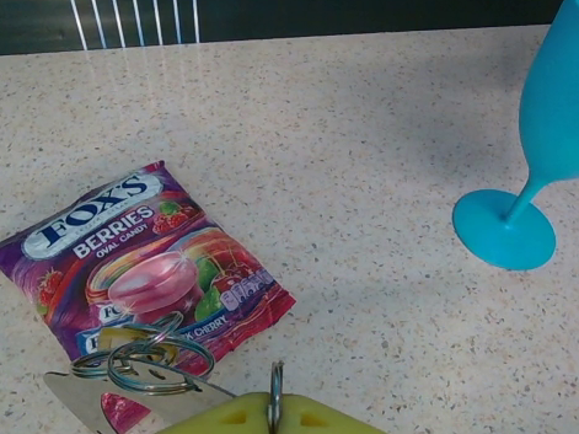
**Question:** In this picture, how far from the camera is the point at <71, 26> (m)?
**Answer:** Approximately 0.454 m

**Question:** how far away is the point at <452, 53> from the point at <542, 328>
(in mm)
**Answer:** Approximately 314 mm

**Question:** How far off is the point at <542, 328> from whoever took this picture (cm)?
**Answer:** Approximately 30.8 cm

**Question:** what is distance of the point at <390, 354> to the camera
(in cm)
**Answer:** Approximately 28.8 cm

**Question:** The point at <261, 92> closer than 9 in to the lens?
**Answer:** No

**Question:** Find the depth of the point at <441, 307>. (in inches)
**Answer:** Approximately 12.3 in

